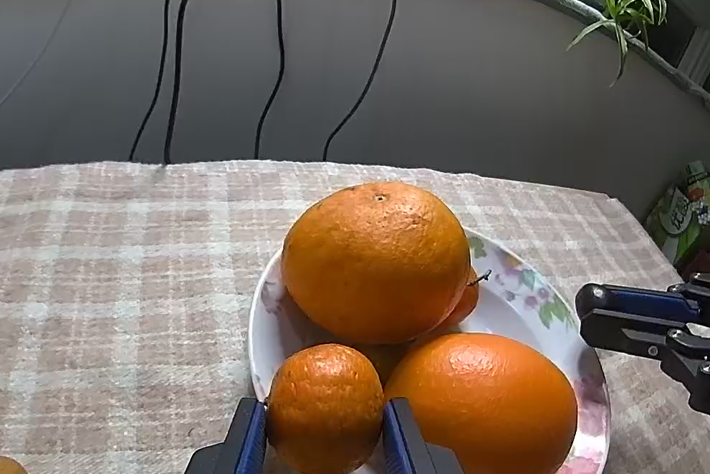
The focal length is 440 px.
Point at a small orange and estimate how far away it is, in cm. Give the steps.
Location: (327, 398)
Opposite edges: (268, 411), (381, 411)
Apparent span = 381 − 268 = 113 px
Physical span ≈ 3.1 cm
Distance from the camera = focal length × physical span / apparent span = 440 × 3.1 / 113 = 12.1 cm
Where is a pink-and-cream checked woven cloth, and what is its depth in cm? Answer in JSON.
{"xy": [56, 320], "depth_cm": 18.1}
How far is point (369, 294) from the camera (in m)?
0.151
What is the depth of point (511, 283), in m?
0.235
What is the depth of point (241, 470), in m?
0.088
